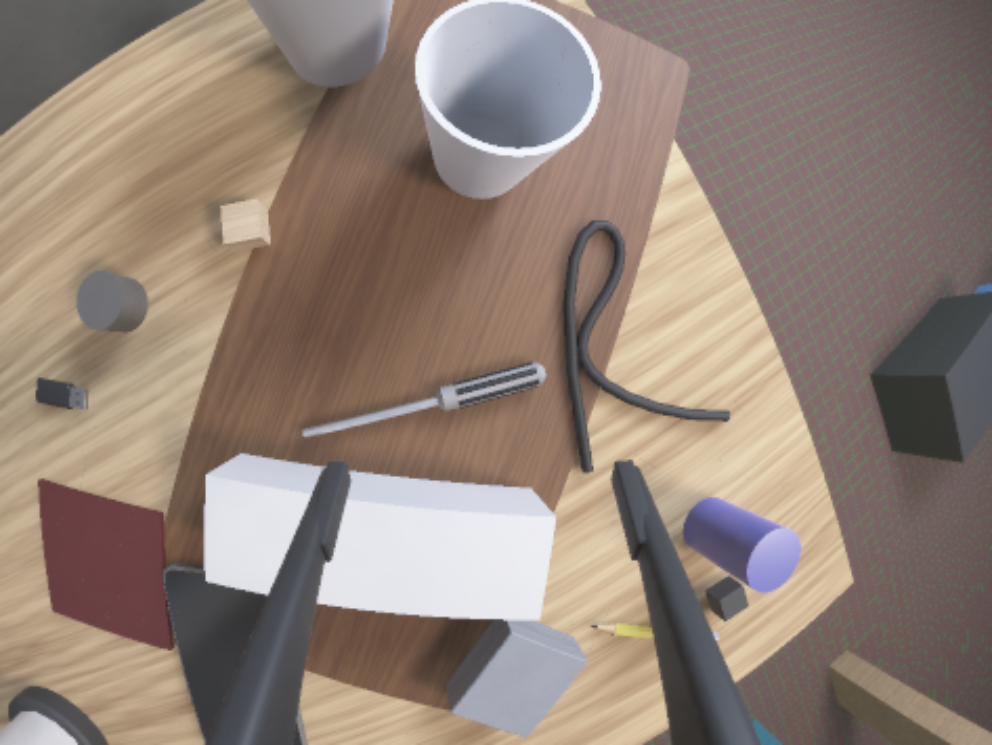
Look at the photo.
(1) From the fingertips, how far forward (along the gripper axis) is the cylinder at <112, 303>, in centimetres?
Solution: 9.7 centimetres
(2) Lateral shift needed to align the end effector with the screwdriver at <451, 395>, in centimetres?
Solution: left 1.4 centimetres
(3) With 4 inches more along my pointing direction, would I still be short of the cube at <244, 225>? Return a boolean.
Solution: true
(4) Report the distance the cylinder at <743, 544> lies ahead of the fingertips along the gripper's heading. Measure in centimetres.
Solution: 4.0 centimetres
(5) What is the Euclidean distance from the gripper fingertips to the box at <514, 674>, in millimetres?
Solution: 178 millimetres
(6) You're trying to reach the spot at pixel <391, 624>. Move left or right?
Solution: left
